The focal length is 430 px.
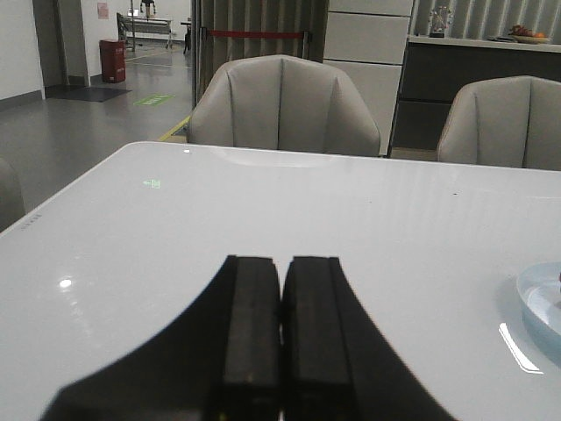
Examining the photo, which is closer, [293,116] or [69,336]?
[69,336]

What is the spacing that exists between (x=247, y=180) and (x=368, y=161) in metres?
0.282

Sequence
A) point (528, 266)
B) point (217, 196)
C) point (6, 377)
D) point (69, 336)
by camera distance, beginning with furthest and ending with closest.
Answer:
point (217, 196) → point (528, 266) → point (69, 336) → point (6, 377)

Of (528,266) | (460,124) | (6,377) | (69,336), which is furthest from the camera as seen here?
(460,124)

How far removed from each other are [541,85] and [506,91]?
83 mm

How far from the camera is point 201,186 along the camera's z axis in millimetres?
699

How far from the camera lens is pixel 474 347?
38.2 cm

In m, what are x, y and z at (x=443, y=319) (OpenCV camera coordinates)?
(0.156, 0.124, 0.416)

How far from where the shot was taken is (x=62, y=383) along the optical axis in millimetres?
319

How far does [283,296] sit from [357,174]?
2.341ft

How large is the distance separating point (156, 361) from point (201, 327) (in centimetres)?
1.3

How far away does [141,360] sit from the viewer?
0.072 m

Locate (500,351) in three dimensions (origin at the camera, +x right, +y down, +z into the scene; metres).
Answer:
(0.192, 0.140, 0.380)

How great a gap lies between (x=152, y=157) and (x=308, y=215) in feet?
1.184

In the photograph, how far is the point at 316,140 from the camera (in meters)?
1.161

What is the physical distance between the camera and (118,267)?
0.466 m

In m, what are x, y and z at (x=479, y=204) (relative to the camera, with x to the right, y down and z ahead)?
(0.321, 0.022, 0.700)

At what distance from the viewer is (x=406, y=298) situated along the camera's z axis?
0.445 metres

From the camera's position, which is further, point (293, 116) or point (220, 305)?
point (293, 116)

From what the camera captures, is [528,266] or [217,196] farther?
[217,196]

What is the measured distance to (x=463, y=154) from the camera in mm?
1012

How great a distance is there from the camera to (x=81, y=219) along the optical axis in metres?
0.565

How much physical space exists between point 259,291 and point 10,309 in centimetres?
39.0
